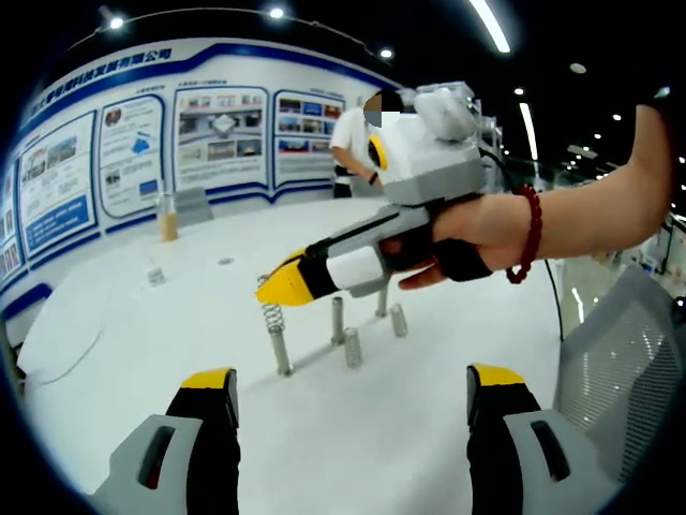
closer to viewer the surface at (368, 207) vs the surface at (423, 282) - the surface at (423, 282)
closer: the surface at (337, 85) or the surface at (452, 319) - the surface at (452, 319)
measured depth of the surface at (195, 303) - 306 mm
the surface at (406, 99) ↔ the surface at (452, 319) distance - 2775 mm
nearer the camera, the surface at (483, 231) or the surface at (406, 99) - the surface at (483, 231)
